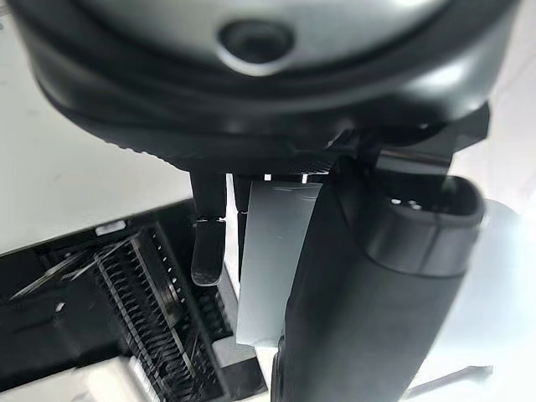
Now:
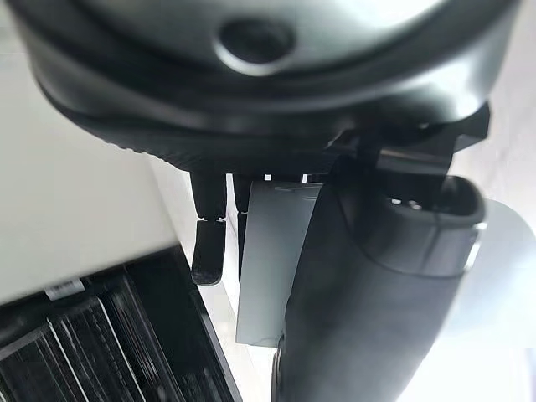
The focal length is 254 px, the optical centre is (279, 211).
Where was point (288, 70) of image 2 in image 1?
on the gripper
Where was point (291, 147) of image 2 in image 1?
on the gripper
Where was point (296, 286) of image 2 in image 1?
on the gripper
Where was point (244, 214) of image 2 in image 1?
on the gripper
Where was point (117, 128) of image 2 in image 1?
on the gripper
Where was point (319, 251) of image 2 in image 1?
on the gripper
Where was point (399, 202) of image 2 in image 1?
on the gripper
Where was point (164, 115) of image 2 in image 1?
on the gripper
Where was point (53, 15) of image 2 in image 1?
on the gripper
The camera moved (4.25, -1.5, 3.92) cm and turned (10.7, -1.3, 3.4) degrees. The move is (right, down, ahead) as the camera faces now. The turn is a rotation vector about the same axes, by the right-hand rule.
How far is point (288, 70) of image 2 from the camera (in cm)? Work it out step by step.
Match in image 1: it moves with the camera, so can't triangulate
Depth ≈ 4.9 cm
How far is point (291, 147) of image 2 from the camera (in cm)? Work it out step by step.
Match in image 1: it moves with the camera, so can't triangulate
Depth ≈ 6.4 cm
